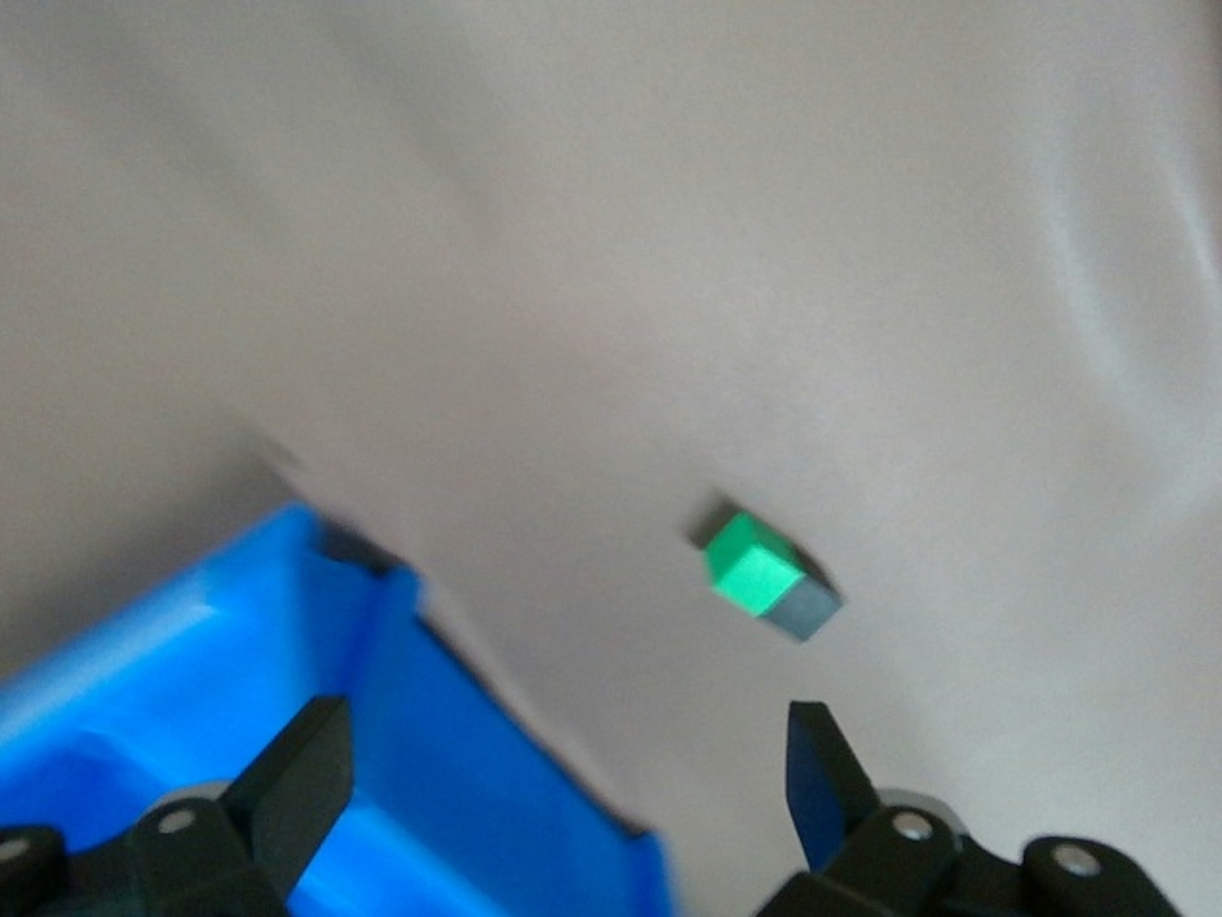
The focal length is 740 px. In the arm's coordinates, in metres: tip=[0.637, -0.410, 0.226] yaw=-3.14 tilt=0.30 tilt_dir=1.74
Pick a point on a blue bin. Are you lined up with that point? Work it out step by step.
Blue bin: pixel (464, 822)
Where the gripper would land: (570, 423)
Gap right in the picture: about -0.053 m
Gap up in the picture: about -0.149 m
Picture right, in the arm's axes = (cos(yaw), sin(yaw)) = (cos(-3.14), sin(-3.14)) = (-1.000, -0.002)
Picture up, in the arm's axes = (-sin(yaw), cos(yaw)) = (0.002, -1.000)
Move = gap right * picture right + gap up * picture up = -0.053 * (-1.000, -0.002) + (-0.149) * (0.002, -1.000) = (0.053, 0.149) m
New position = tip + move = (0.637, -0.410) + (0.053, 0.149) = (0.690, -0.261) m
Distance to move = sqrt(0.053^2 + 0.149^2) = 0.158 m
Lined up (within 0.02 m)? 0.158 >= 0.02, so no
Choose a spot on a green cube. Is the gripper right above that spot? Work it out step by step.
Green cube: pixel (753, 562)
Where the gripper would land: (570, 423)
Gap right in the picture: about 0.088 m
Gap up in the picture: about -0.064 m
Picture right, in the arm's axes = (cos(yaw), sin(yaw)) = (cos(-3.14), sin(-3.14)) = (-1.000, -0.002)
Picture up, in the arm's axes = (-sin(yaw), cos(yaw)) = (0.002, -1.000)
Move = gap right * picture right + gap up * picture up = 0.088 * (-1.000, -0.002) + (-0.064) * (0.002, -1.000) = (-0.088, 0.064) m
New position = tip + move = (0.637, -0.410) + (-0.088, 0.064) = (0.549, -0.346) m
Distance to move = sqrt((-0.088)^2 + 0.064^2) = 0.109 m
Lined up (within 0.02 m)? 0.109 >= 0.02, so no
